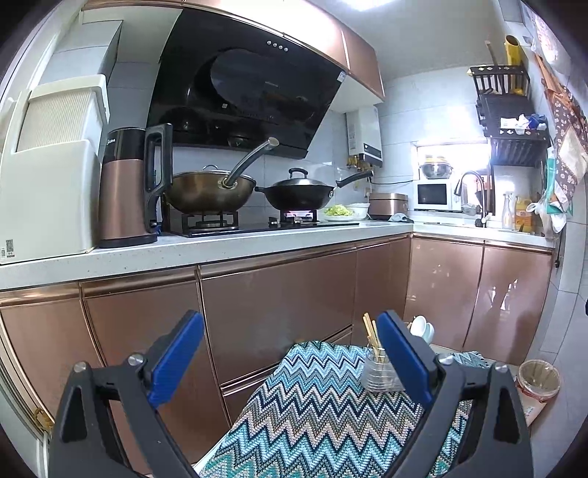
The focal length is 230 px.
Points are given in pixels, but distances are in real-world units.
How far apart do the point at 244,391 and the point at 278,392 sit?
162 millimetres

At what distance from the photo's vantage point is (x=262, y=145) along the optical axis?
0.45 m

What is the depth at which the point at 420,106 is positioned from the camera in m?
1.41

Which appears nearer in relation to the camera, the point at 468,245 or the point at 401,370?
the point at 401,370

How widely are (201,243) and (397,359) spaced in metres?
0.41

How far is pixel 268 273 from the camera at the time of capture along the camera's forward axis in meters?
0.55

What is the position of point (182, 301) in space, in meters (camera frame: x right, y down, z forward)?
(-0.223, 0.111, 0.416)

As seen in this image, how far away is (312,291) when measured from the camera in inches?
26.25

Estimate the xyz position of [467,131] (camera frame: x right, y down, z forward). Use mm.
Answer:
(1364, -899, 1163)

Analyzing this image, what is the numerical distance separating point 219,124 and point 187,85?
25.2 centimetres

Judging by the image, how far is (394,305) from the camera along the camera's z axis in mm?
1118

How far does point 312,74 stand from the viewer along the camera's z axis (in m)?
0.83

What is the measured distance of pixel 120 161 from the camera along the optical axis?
341mm

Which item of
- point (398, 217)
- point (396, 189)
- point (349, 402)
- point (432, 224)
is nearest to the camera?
point (349, 402)

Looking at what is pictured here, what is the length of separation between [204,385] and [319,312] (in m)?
0.41

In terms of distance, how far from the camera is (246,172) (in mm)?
1094

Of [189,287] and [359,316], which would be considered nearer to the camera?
[189,287]

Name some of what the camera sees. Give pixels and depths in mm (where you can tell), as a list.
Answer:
- bin (538, 379)
- kettle (128, 191): 362 mm
- kitchen counter (220, 250): 460 mm
- holder (378, 373): 403 mm
